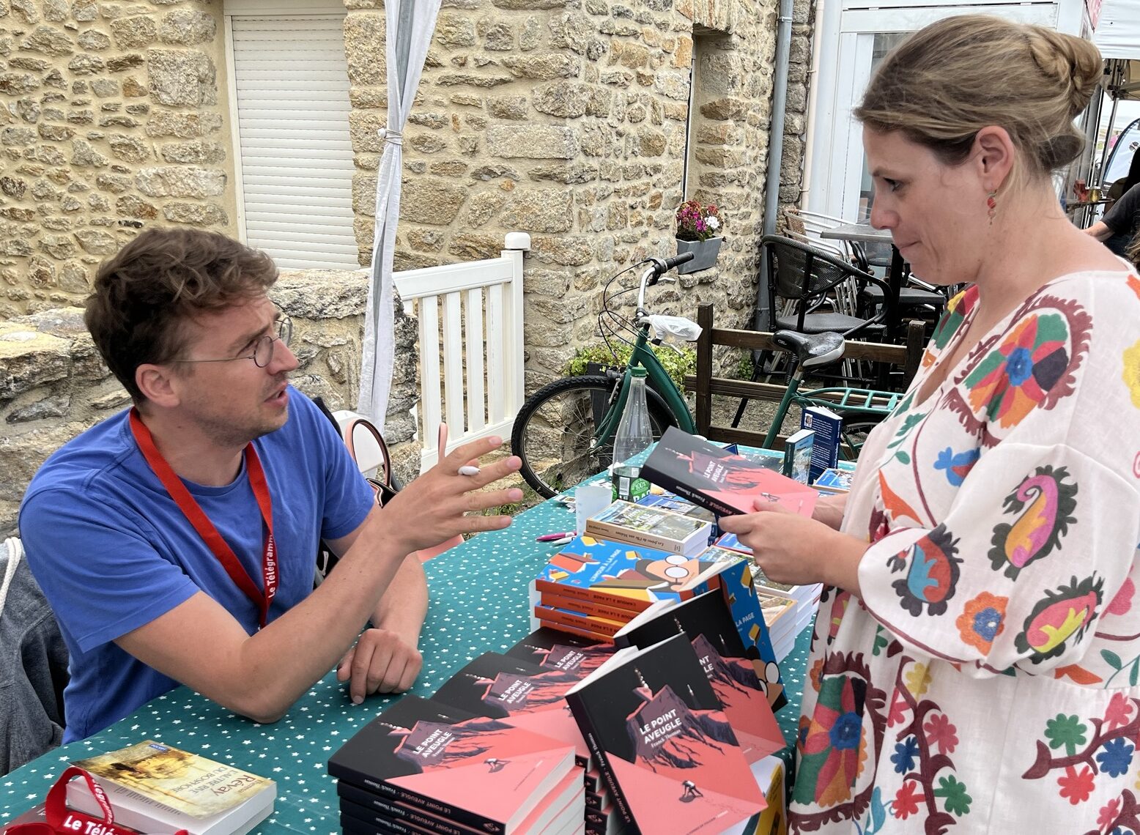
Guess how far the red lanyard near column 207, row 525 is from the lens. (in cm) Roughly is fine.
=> 151cm
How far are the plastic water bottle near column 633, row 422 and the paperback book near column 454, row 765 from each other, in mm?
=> 1202mm
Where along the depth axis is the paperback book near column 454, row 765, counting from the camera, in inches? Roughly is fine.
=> 47in
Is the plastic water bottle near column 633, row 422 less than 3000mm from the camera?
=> Yep
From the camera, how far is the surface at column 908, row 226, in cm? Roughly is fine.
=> 125cm
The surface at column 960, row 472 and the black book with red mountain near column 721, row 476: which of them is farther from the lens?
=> The black book with red mountain near column 721, row 476
